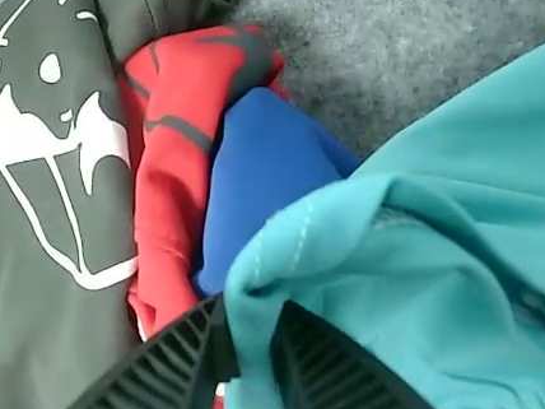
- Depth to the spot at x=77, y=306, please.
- Around 186 mm.
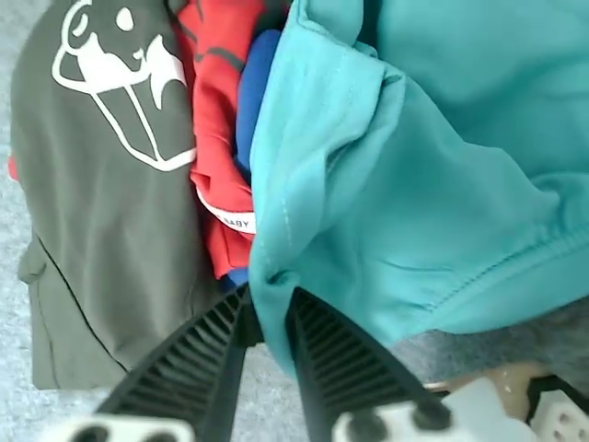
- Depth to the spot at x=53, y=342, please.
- Around 286 mm.
